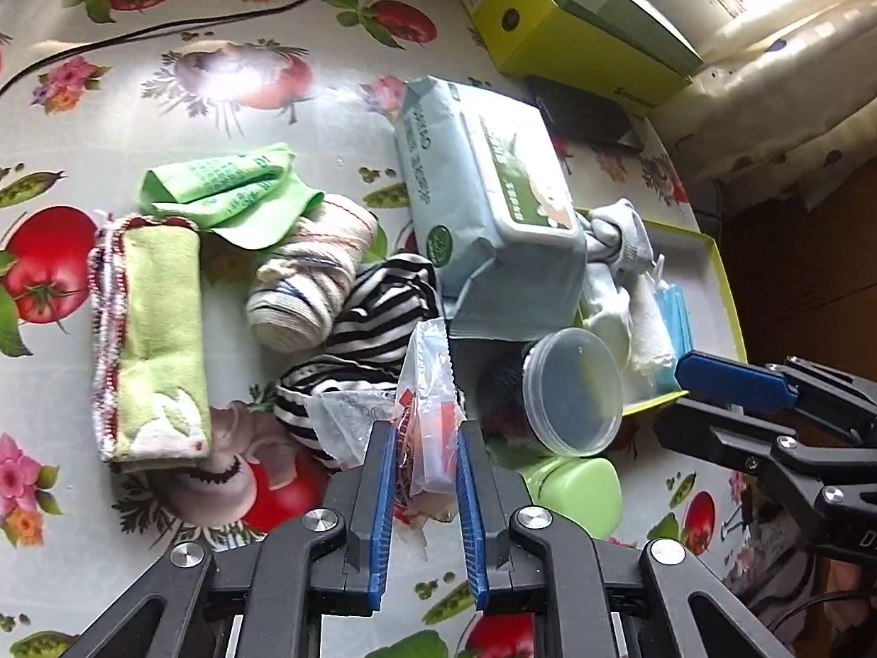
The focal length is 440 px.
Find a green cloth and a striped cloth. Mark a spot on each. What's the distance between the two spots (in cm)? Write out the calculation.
Green cloth: pixel (247, 198), depth ≈ 21.4 cm
Striped cloth: pixel (394, 294), depth ≈ 22.4 cm
Offset across the image ≈ 9.4 cm
Depth offset = 22.4 − 21.4 = 1.0 cm
Distance = √(offset across the image² + depth offset²) = √(9.4² + 1.0²) = 9.5 cm
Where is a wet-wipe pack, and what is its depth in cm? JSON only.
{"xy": [496, 223], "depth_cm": 22.1}
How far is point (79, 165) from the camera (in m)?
0.19
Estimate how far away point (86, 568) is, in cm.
14.2
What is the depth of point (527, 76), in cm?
38.8
